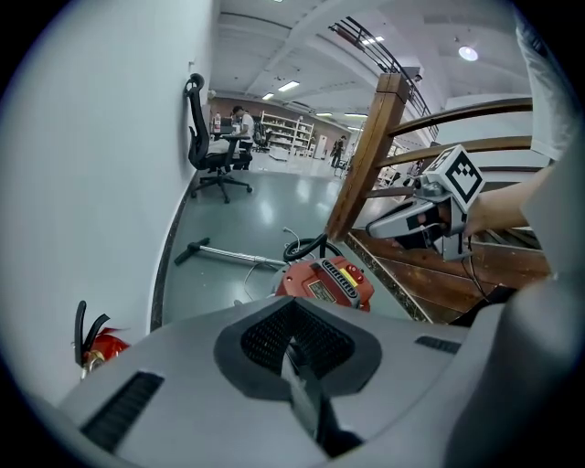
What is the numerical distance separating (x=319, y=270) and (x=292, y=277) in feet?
0.253

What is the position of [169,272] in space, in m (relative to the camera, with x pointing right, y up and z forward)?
(-0.673, -0.227, 0.592)

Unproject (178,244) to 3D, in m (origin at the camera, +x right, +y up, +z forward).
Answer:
(-0.753, -0.086, 0.761)

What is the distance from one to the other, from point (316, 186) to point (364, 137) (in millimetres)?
1750

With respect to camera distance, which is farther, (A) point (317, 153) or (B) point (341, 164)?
(A) point (317, 153)

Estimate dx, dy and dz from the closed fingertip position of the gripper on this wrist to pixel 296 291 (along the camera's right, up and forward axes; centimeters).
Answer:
(0.1, -6.8, 15.6)

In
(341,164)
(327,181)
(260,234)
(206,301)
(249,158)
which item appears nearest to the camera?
(206,301)

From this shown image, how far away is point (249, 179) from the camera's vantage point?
194.0 centimetres

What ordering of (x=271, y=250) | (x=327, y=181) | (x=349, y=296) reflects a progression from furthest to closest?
1. (x=327, y=181)
2. (x=271, y=250)
3. (x=349, y=296)

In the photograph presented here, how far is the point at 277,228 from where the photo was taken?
1159 millimetres

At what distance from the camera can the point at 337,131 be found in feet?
16.755

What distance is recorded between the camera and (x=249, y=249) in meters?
0.894

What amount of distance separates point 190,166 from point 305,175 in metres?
2.306

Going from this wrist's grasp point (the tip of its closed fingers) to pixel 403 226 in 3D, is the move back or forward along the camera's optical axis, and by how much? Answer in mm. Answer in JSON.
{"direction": "forward", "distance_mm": 50}

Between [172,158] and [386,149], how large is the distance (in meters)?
1.467

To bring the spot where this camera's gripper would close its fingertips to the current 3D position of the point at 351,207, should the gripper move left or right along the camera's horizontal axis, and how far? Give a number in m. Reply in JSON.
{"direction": "right", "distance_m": 0.418}

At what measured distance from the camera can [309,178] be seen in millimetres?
2759

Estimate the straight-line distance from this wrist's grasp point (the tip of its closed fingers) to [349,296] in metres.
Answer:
0.187

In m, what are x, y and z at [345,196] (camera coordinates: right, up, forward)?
(0.393, 0.260, 0.948)

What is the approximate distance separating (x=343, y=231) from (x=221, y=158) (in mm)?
1237

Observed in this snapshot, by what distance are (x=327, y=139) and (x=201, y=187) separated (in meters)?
6.002

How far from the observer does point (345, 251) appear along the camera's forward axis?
3.604 ft

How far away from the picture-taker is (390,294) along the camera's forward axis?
0.819 meters

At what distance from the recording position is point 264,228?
1.108m

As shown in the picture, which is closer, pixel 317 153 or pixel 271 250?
pixel 271 250

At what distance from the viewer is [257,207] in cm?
136.4

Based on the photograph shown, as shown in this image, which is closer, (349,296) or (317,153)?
(349,296)
